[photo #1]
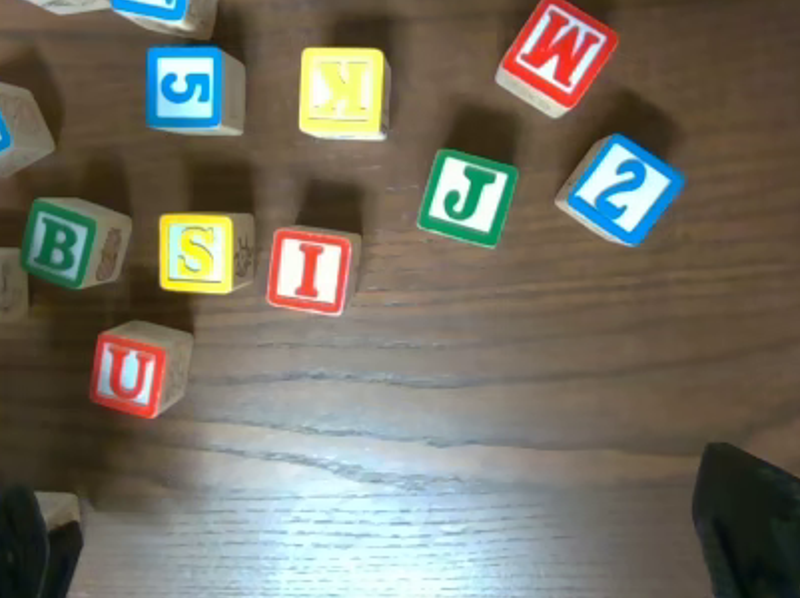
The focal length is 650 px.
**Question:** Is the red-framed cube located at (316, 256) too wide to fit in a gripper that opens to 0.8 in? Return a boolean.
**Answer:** True

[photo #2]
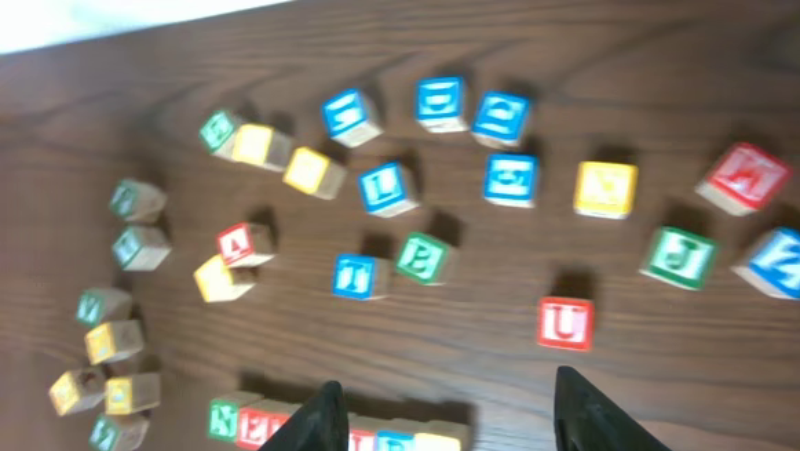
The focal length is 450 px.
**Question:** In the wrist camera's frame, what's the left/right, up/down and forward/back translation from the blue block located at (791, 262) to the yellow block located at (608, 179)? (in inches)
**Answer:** Left: 3.5 in, up: 2.0 in and forward: 1.3 in.

